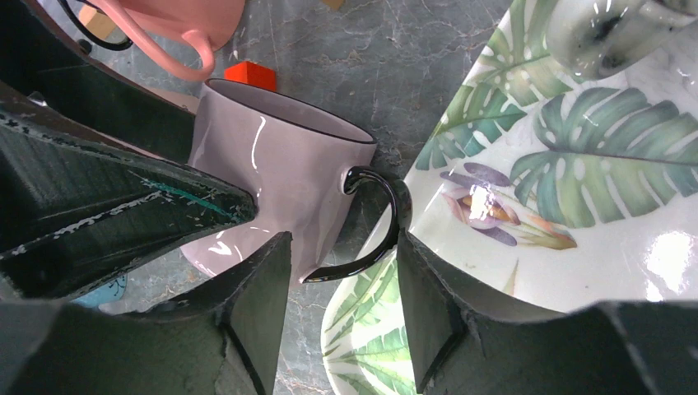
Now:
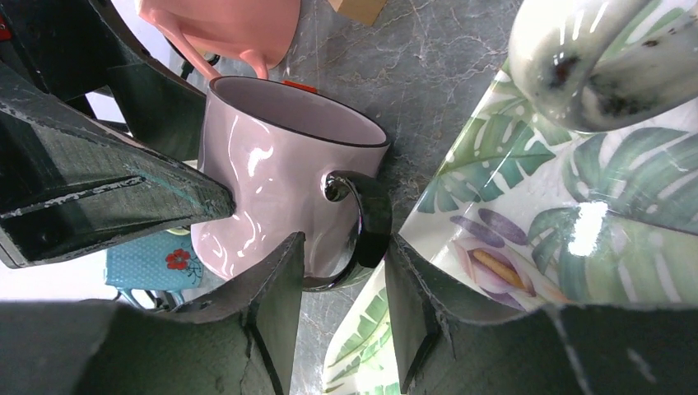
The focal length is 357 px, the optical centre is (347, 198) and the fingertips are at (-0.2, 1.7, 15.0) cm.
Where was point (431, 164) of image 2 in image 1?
[412, 132]
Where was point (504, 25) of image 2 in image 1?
[471, 13]
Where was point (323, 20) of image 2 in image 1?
[278, 3]
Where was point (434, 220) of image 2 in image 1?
[428, 177]
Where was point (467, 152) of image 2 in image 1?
[458, 115]
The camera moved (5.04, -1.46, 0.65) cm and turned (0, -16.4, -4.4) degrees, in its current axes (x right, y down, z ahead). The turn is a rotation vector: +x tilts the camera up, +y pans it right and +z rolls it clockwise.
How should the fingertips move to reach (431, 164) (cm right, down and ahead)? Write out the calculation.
Match in image 1: (412, 132)
Lens distortion: small
With the camera's turn undone = (412, 132) rotated by (0, 16.4, 4.4) degrees = (532, 135)
Parallax in x = 532 - 431 = 101 px
Pixels from centre = 532 - 347 = 185 px
Depth = (focal length * move right - pixels from centre * move ahead) / parallax = (357 * 5.04 - 185 * 0.65) / 101 = (1799.28 - 120.25) / 101 = 1679.03 / 101 = 16.6 cm
Right of the camera = (x - centre x) * depth / focal length = (431 - 347) * 16.6 / 357 = 3.9 cm
Down from the camera = (y - centre y) * depth / focal length = (164 - 198) * 16.6 / 357 = -1.6 cm
From the fingertips = (right, down, depth) - fingertips = (3.9, -1.6, 16.6) - (-0.2, 1.7, 15.0) = (4.1, -3.3, 1.6) cm
Between the fingers? no
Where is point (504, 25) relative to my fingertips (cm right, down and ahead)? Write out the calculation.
Match in image 1: (471, 13)
Lens distortion: small
With the camera's turn undone = (471, 13) rotated by (0, 16.4, 4.4) degrees = (620, -2)
Parallax in x = 620 - 504 = 116 px
Pixels from centre = 620 - 347 = 273 px
Depth = (focal length * move right - pixels from centre * move ahead) / parallax = (357 * 5.04 - 273 * 0.65) / 116 = (1799.28 - 177.45) / 116 = 1621.83 / 116 = 14.0 cm
Right of the camera = (x - centre x) * depth / focal length = (504 - 347) * 14.0 / 357 = 6.2 cm
Down from the camera = (y - centre y) * depth / focal length = (25 - 198) * 14.0 / 357 = -6.8 cm
From the fingertips = (right, down, depth) - fingertips = (6.2, -6.8, 14.0) - (-0.2, 1.7, 15.0) = (6.4, -8.5, -1.0) cm
Between the fingers? no
